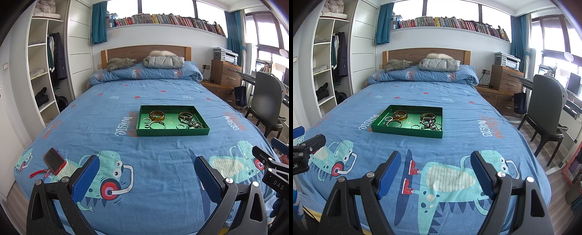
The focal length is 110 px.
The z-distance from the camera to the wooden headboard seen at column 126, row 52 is 158 centimetres.
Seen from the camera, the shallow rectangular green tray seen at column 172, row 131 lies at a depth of 41 centimetres.
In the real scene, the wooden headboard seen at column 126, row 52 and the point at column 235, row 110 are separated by 176 centimetres, point to point.
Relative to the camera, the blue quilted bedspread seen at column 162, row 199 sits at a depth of 23 centimetres.
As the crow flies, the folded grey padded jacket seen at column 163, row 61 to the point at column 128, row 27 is 99 centimetres.
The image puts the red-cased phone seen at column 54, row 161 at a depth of 32 centimetres.
